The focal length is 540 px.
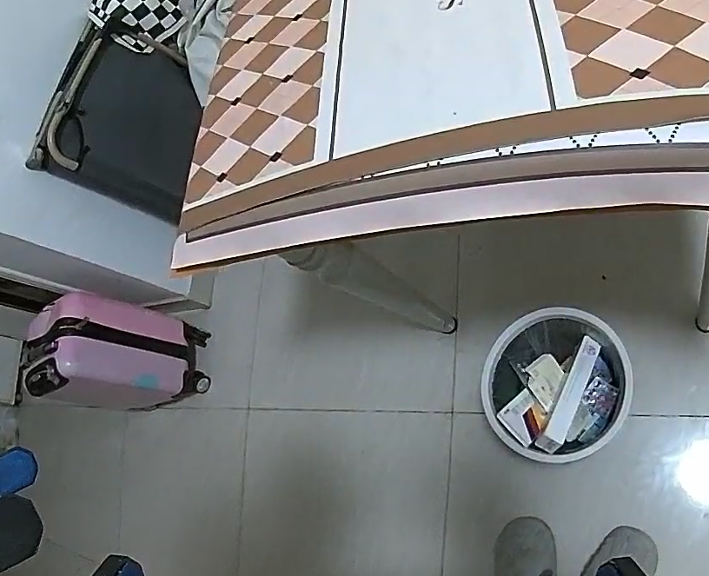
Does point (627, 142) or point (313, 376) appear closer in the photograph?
point (627, 142)

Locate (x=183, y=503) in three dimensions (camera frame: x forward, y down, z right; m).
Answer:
(1.428, 0.614, -0.511)

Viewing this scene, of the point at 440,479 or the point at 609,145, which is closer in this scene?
the point at 609,145

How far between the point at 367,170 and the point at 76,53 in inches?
44.97

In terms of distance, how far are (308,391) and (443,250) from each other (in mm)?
473

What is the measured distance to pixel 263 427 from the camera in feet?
4.415

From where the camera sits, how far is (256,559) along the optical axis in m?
1.241

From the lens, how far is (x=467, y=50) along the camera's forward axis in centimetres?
48.6

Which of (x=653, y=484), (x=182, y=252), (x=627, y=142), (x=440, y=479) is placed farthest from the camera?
(x=440, y=479)

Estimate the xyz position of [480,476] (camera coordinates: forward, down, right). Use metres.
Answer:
(1.022, 0.378, 0.260)

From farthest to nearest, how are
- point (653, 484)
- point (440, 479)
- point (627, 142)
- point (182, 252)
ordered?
point (440, 479), point (653, 484), point (182, 252), point (627, 142)

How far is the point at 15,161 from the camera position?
1089 millimetres

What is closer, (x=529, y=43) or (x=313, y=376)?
(x=529, y=43)

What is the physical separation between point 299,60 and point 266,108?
72 millimetres

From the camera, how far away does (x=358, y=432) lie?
1198mm

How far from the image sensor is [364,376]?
123.2 centimetres

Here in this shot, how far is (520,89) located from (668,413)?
73.9 cm

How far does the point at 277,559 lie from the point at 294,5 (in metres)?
1.201

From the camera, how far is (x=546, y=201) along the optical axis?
0.417 m

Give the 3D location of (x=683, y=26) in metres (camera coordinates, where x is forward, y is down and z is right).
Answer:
(0.376, -0.255, 0.284)

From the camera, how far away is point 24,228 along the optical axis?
1114mm

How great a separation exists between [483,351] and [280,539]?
2.242 ft

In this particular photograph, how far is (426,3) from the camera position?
53.7 cm
